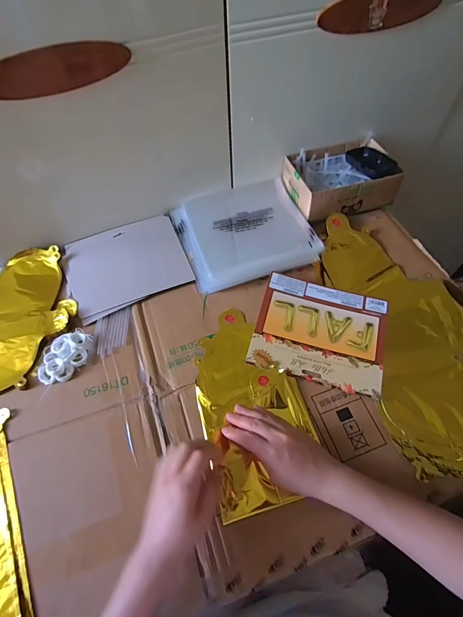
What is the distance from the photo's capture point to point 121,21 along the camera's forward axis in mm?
941

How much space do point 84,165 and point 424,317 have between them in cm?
65.3

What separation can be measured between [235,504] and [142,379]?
209 mm

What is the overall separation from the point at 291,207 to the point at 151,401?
0.432 meters

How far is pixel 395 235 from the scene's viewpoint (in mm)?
630

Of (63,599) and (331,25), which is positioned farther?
(331,25)

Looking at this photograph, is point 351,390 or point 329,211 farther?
point 329,211

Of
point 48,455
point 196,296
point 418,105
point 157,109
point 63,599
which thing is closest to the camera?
point 63,599

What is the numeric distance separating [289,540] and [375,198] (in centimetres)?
57.7

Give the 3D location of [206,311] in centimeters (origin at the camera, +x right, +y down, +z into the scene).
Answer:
(-4.0, 0.5, 55.2)

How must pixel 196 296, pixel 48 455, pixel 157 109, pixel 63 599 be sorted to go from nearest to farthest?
pixel 63 599 < pixel 48 455 < pixel 196 296 < pixel 157 109

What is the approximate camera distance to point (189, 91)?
2.027ft

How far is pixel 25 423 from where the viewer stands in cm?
46.8

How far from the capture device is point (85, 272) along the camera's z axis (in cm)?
59.8

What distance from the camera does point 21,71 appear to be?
0.412 m

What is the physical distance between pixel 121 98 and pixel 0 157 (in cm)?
23.0

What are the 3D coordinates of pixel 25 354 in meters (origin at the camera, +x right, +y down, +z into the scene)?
(-0.316, 0.070, 0.516)

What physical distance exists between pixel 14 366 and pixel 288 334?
41.7 centimetres

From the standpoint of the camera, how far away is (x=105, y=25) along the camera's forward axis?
0.943 m

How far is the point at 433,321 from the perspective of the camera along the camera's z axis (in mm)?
532

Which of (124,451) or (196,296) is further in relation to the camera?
(196,296)

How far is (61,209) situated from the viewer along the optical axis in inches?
25.16

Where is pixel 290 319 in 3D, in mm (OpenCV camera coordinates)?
(92, 18, 527)
